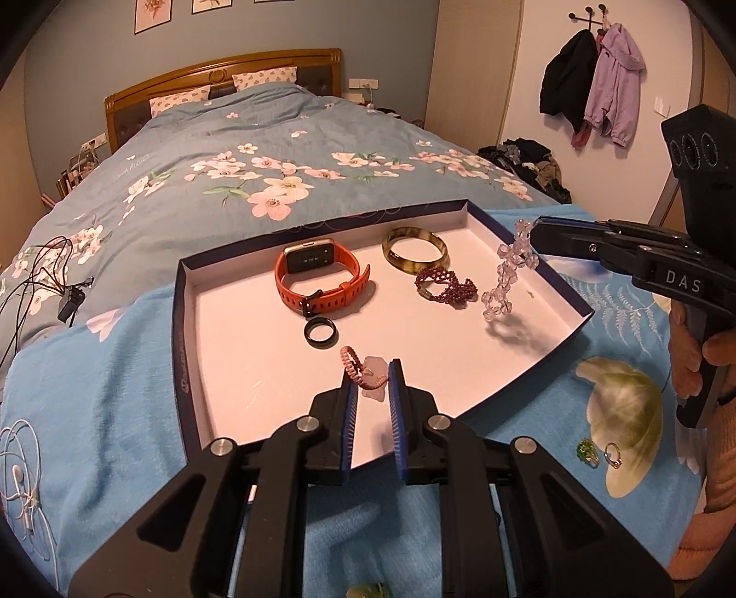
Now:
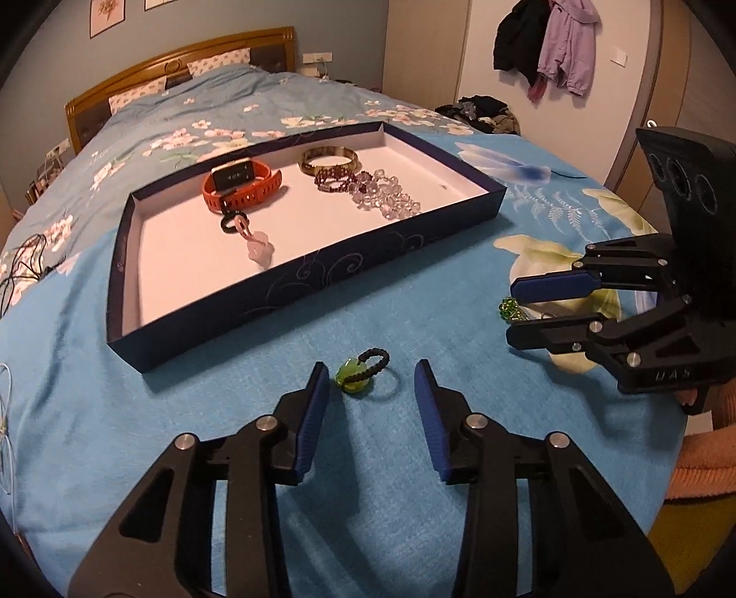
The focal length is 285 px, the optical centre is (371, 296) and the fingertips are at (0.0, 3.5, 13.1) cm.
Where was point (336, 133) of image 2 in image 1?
[421, 211]
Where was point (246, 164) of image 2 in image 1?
[327, 247]
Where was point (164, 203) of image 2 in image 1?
[221, 276]
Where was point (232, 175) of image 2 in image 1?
[309, 258]
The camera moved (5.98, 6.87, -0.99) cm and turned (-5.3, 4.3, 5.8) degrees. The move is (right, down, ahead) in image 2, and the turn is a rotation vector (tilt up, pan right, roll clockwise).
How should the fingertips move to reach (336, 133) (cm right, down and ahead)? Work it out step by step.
Same point in image 1: (421, 211)
Lens distortion: too large to triangulate
Depth by eye: about 28.0 cm
Right of the camera: about -4.0 cm
Down from the camera: about -18.4 cm
From the fingertips = (right, down, depth) - fingertips = (-4.0, -18.4, 28.0) - (0.0, 3.5, 13.1) = (-4.0, -21.9, 14.9) cm
Would the fingertips close on that exact spot? no
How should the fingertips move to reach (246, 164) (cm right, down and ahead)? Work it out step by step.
Same point in image 1: (327, 247)
Lens distortion: too large to triangulate
Depth by eye: about 22.8 cm
Right of the camera: about -11.7 cm
Down from the camera: about -12.5 cm
From the fingertips = (right, down, depth) - fingertips = (-11.7, -12.5, 22.8) - (0.0, 3.5, 13.1) = (-11.7, -16.0, 9.7) cm
Would the fingertips close on that exact spot? no
